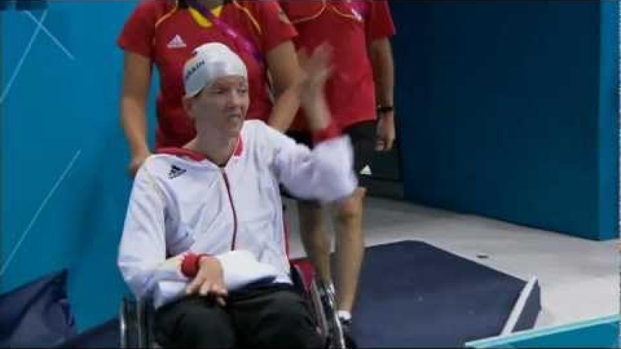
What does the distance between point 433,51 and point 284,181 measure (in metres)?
6.20

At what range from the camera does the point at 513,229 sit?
34.1 feet

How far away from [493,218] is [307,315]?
6.27 m

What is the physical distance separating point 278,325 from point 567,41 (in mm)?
5373

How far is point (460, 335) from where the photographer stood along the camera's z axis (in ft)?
21.3

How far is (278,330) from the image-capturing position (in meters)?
4.63

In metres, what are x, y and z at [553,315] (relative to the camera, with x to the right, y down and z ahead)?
(0.89, 0.52, 7.55)

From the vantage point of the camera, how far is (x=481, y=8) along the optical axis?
10641 mm

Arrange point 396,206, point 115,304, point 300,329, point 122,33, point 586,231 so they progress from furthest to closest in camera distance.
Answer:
point 396,206, point 586,231, point 115,304, point 122,33, point 300,329

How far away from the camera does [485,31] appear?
1064 cm

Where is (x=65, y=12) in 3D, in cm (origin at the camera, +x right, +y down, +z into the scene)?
(-77, -51, 650)

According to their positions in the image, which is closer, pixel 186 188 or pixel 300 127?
pixel 186 188

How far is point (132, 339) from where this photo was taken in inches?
187

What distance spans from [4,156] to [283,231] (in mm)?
1435

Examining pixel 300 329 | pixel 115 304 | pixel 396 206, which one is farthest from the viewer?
pixel 396 206

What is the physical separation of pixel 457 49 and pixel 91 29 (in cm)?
469

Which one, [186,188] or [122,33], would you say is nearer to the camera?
[186,188]

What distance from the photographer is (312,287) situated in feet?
16.2

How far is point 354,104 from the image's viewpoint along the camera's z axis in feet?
21.9

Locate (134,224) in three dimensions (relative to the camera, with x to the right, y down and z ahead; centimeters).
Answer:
(-41, 12, 487)

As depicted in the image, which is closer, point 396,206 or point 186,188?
point 186,188

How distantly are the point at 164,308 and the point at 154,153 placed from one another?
858 millimetres

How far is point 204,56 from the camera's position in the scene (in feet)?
16.3
